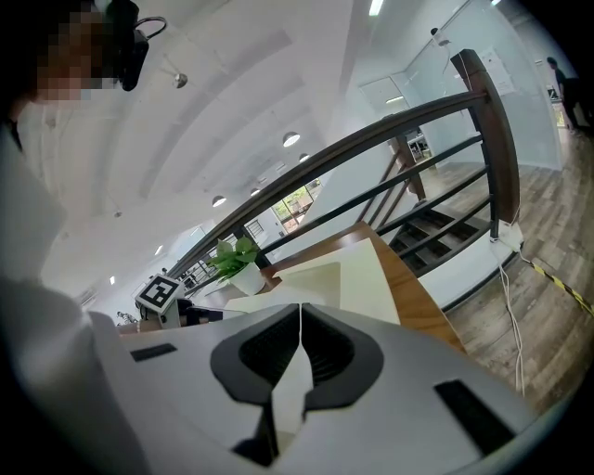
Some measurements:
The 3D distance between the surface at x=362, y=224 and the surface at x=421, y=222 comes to 1.74 meters.
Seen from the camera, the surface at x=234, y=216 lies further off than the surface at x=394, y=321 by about 0.49 meters.
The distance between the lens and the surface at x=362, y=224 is 0.45 meters.
